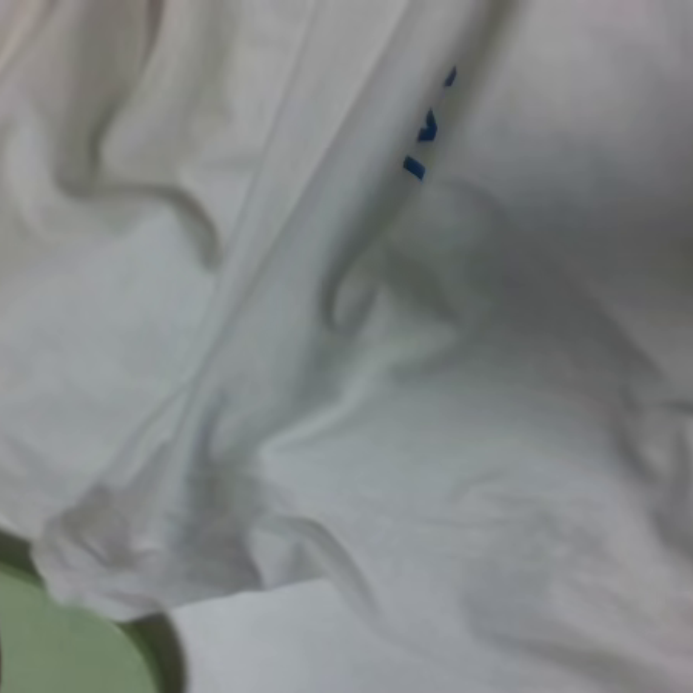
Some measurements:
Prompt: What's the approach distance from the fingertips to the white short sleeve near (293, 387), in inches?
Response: 5.8 inches

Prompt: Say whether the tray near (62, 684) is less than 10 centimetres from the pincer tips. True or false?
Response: false

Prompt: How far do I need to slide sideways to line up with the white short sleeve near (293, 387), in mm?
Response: 13 millimetres to the left

